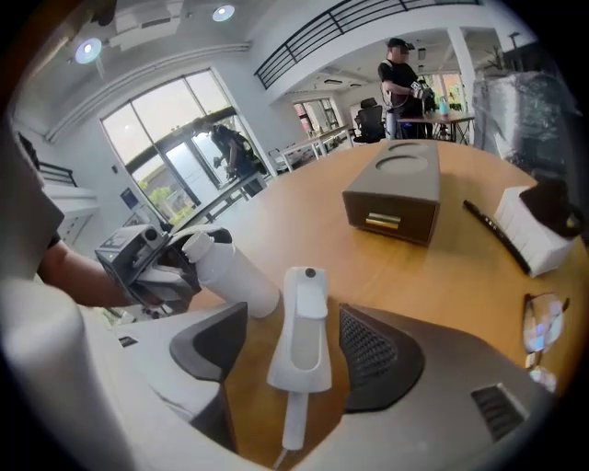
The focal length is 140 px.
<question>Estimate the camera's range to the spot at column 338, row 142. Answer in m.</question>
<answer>6.17 m</answer>
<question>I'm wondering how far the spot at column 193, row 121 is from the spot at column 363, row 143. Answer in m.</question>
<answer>4.85 m</answer>
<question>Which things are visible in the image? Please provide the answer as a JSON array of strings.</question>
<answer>["wooden table", "white bottle", "grey box", "black pen", "glasses", "white box", "white handheld object with a cable", "gripper", "people", "chair", "windows", "railing", "ceiling lights"]</answer>
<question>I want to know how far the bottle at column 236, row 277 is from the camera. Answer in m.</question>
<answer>0.14 m</answer>
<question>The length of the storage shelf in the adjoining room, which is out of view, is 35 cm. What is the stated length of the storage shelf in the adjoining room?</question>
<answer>35 cm</answer>
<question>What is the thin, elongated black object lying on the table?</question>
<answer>It appears to be a black pen.</answer>
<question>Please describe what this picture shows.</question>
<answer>A wide-angle view from a gripper shows a round wooden table holding several objects, with two people standing at other tables in a bright room with large windows.</answer>
